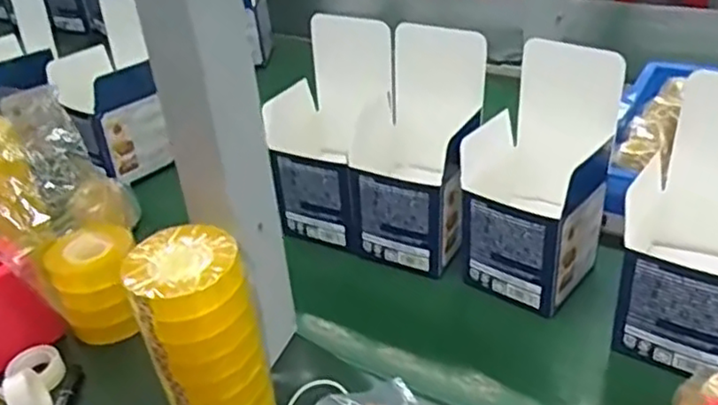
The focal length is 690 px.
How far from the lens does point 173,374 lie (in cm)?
39.2

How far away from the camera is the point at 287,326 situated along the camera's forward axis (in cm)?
47.9

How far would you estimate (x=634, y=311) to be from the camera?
18.12 inches

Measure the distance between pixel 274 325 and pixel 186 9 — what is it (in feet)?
0.710

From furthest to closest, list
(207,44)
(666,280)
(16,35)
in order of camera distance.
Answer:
1. (16,35)
2. (666,280)
3. (207,44)

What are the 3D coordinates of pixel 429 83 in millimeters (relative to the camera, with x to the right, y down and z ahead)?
(58, -97, 565)

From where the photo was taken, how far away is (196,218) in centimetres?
41.0

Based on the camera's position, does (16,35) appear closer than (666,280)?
No

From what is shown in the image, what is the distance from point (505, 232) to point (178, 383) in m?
0.251

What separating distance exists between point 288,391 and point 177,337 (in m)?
0.118

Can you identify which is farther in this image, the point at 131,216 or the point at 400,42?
the point at 131,216

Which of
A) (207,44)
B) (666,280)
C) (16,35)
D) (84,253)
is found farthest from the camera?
(16,35)

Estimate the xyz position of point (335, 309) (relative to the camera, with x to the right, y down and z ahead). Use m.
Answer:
(-0.026, 0.118, 0.756)

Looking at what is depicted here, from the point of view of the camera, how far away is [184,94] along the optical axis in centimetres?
36.6

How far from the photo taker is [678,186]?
1.570 feet

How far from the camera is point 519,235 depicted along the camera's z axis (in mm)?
498

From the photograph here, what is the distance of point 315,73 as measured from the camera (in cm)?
59.9

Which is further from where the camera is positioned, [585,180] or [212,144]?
[585,180]

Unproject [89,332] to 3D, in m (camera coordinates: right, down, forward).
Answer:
(-0.200, 0.097, 0.513)

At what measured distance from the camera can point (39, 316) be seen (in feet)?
1.694

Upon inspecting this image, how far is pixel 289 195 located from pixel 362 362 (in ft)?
0.589

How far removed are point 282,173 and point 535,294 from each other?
232 mm

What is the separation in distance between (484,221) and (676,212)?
0.135m
